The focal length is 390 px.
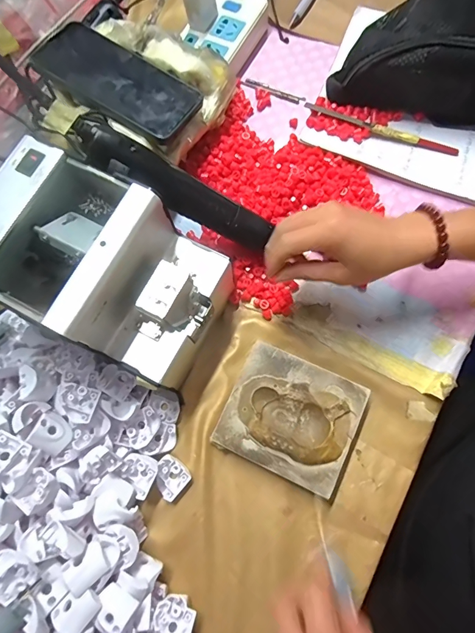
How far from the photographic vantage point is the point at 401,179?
43.3 centimetres

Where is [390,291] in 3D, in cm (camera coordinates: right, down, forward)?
(16.0, -2.6, 40.5)

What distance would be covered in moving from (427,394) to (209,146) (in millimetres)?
359

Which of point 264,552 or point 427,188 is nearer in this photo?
point 264,552

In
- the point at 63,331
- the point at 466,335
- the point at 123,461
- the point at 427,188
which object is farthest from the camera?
the point at 427,188

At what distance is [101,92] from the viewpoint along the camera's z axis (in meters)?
0.391

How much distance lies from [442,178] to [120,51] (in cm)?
38.5

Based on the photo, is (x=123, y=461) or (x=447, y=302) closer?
(x=123, y=461)

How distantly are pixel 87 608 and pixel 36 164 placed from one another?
1.126ft

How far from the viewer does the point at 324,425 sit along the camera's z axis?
0.353 metres

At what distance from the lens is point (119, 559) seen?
309 millimetres

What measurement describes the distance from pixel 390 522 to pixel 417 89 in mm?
461

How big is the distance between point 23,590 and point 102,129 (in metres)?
0.365

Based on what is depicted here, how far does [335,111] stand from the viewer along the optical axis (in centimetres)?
45.9

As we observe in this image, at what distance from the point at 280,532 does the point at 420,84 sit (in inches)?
19.50

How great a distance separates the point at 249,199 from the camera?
419 mm

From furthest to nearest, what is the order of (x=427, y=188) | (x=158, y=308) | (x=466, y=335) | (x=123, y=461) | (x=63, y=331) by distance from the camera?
(x=427, y=188), (x=466, y=335), (x=123, y=461), (x=158, y=308), (x=63, y=331)

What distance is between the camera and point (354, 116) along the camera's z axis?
0.461 m

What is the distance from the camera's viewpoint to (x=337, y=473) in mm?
338

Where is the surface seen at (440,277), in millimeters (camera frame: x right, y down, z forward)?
(218, -42, 413)

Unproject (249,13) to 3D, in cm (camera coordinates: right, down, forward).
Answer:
(1.5, -38.7, 49.2)

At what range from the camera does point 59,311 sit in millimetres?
267
